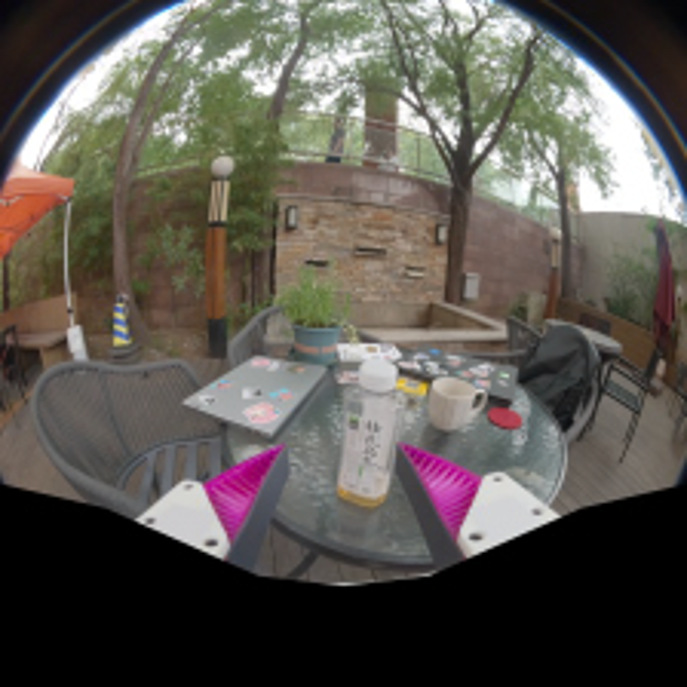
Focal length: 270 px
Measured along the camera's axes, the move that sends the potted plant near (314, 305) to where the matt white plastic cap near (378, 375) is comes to 4.5in to the right, 5.2in down and 17.3in back.
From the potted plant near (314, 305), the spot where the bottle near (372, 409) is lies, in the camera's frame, 4.4in to the right, 6.7in down and 16.8in back.
